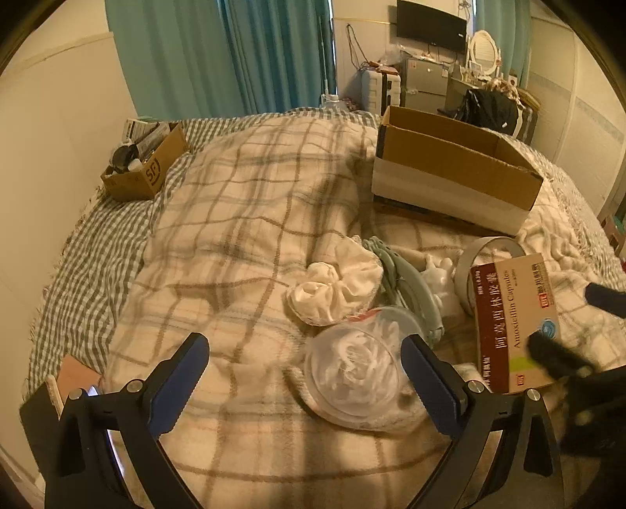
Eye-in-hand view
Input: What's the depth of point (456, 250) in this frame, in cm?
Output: 22.6 cm
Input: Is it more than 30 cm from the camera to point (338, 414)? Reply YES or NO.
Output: NO
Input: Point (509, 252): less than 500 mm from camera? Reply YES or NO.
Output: YES
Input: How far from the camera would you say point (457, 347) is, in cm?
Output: 17.1 cm
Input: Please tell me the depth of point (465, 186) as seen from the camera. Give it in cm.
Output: 21.4 cm
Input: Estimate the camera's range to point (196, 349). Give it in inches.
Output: 3.6 in
